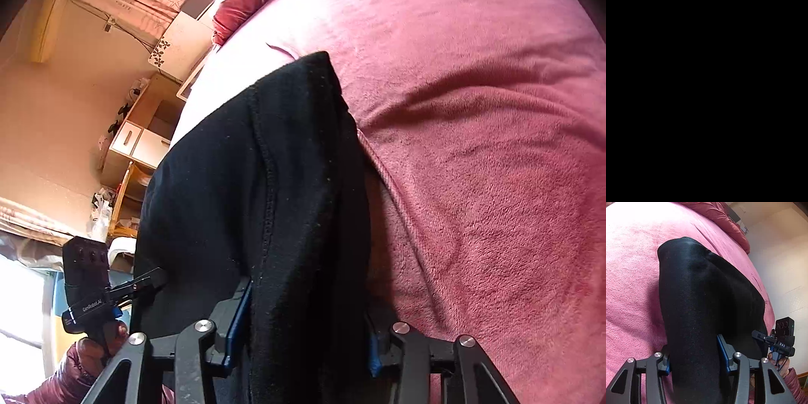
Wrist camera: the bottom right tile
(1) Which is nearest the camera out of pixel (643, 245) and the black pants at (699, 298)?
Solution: The black pants at (699, 298)
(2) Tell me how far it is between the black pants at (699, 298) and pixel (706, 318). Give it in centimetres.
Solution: Approx. 2.0 cm
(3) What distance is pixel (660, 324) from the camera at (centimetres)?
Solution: Approx. 11.6 cm
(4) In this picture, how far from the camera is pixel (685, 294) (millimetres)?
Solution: Approx. 84 mm
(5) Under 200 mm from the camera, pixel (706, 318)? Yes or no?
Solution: Yes
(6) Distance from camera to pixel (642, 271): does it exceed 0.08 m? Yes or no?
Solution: Yes
